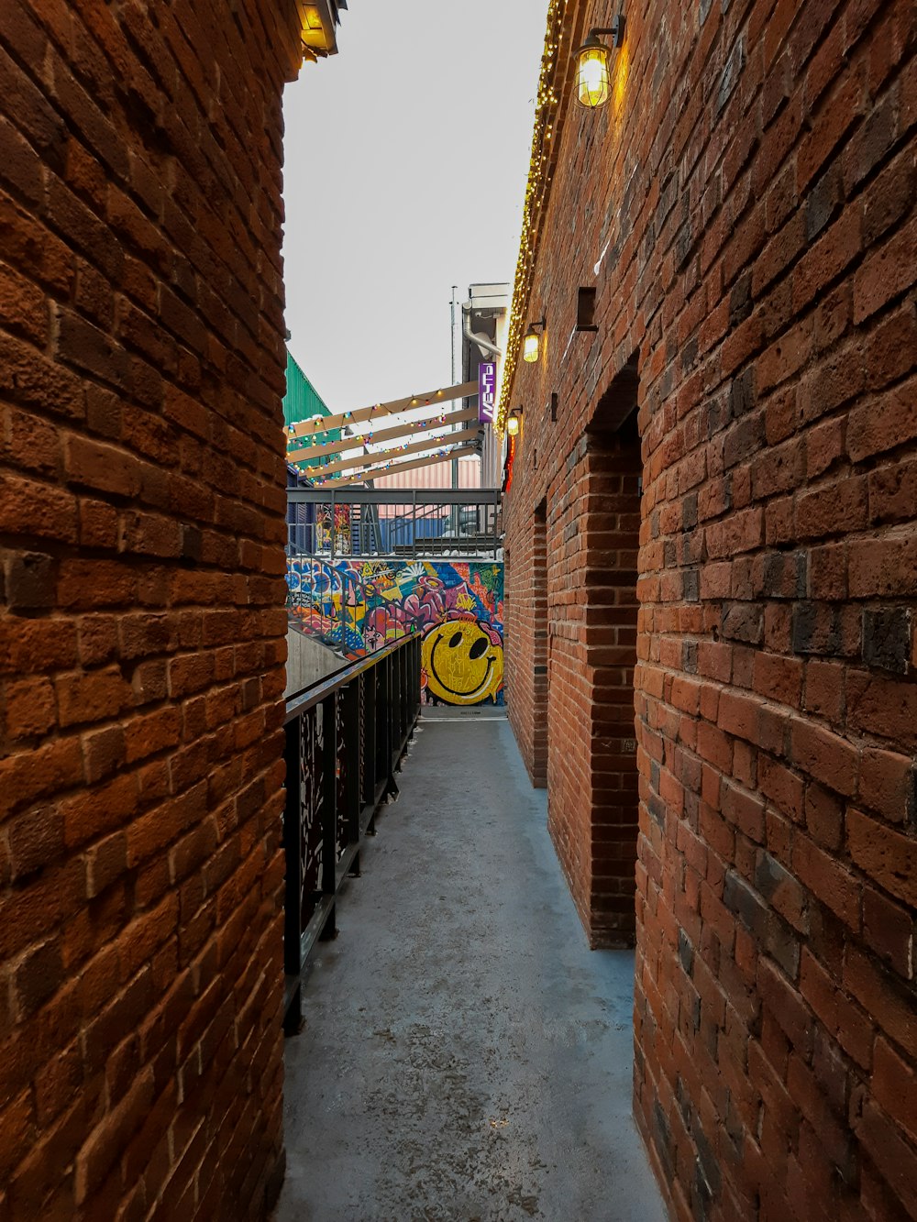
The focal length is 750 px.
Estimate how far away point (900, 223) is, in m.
1.31
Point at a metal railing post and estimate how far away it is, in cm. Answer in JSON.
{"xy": [293, 874], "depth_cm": 226.4}
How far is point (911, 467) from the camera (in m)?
1.31
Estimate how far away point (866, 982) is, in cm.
134.7
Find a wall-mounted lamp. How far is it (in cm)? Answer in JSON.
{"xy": [597, 65], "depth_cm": 215.4}
